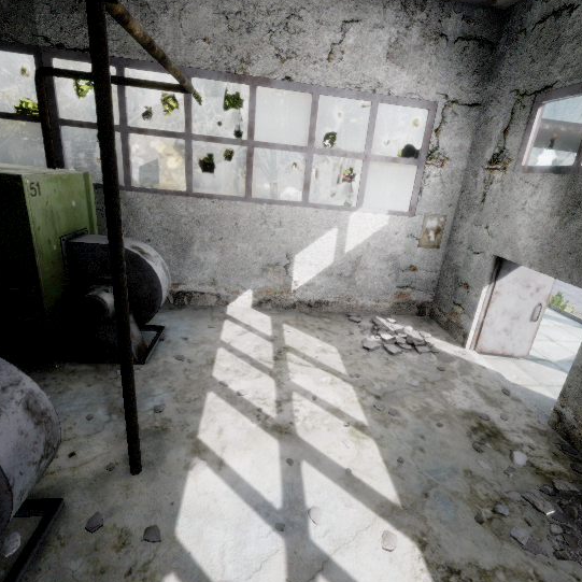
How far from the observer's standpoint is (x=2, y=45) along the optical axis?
666 centimetres

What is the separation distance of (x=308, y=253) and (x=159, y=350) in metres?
4.01

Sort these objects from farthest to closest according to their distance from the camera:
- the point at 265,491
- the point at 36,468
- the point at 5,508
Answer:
the point at 265,491 → the point at 36,468 → the point at 5,508

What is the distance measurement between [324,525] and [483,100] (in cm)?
866

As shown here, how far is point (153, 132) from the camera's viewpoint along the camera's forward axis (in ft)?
24.1

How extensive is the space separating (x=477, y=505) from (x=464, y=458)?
2.33 feet

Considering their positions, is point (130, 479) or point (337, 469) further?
point (337, 469)

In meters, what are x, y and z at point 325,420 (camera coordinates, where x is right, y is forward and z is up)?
(0.52, 5.07, -1.91)

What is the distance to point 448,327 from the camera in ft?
27.4

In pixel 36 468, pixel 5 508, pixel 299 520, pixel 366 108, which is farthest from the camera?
pixel 366 108

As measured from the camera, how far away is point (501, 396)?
5999mm

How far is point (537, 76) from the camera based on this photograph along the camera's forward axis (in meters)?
6.02

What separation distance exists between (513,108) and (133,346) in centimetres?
836

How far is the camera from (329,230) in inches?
326

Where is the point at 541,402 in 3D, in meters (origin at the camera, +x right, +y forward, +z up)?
(4.56, 6.08, -2.03)

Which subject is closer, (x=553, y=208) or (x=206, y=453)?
(x=206, y=453)

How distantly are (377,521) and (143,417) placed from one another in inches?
129

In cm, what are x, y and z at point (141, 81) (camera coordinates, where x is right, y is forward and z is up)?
(-246, 582, 347)

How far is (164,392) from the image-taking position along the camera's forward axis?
538 centimetres

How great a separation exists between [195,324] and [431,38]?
7.82 meters

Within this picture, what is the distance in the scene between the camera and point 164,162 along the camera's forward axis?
26562mm

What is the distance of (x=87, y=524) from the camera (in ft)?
11.1

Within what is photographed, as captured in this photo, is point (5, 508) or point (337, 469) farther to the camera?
point (337, 469)
